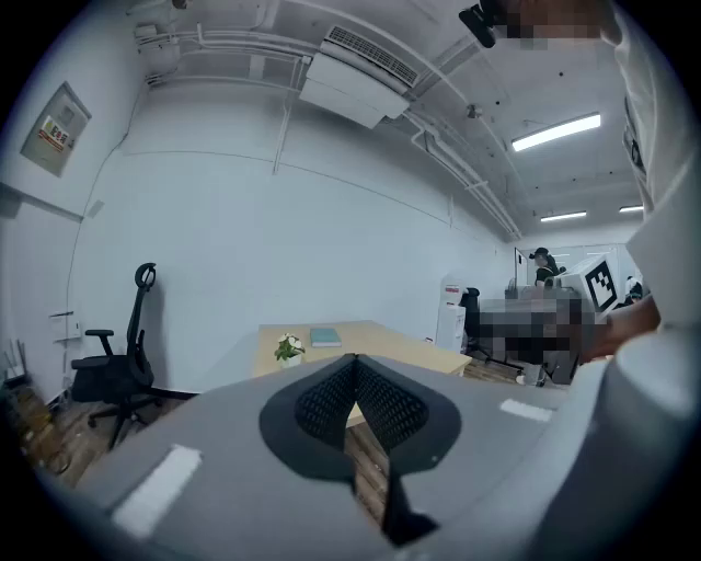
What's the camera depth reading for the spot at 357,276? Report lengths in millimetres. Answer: Approximately 1548 mm.
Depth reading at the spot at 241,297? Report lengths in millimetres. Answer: I'd estimate 1086 mm.
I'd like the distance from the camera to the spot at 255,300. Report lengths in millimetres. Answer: That's 1136 mm.
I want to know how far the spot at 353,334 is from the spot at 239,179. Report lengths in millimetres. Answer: Around 1481 mm.
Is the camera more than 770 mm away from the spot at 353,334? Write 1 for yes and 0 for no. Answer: 1
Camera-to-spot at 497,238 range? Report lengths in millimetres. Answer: Maybe 3624 mm.
